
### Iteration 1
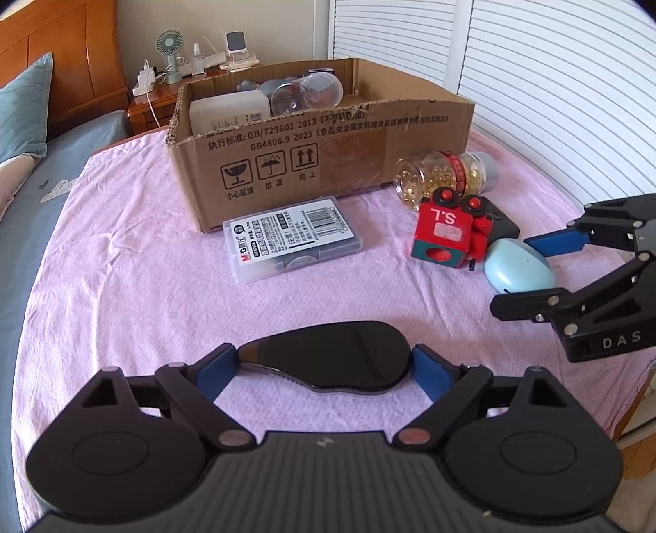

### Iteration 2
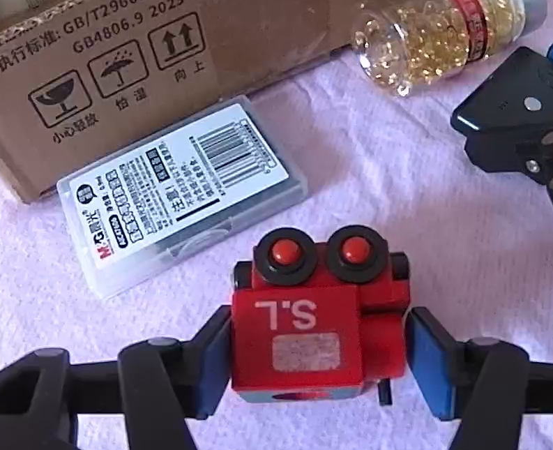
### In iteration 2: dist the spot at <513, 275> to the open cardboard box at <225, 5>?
Roughly 14 cm

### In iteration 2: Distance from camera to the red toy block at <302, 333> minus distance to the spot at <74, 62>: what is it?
Roughly -3 cm

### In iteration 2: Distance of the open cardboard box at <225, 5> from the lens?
Roughly 18 cm

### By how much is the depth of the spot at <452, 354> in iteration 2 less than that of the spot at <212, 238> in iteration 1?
12 cm

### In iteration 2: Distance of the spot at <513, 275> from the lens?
Roughly 17 cm

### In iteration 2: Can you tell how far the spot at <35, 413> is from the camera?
Roughly 8 cm

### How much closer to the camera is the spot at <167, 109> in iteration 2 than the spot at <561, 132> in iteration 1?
17 cm

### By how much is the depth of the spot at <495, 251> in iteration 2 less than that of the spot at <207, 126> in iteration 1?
9 cm

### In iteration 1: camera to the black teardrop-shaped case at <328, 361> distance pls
Roughly 14 cm

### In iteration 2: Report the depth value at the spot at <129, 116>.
Roughly 20 cm

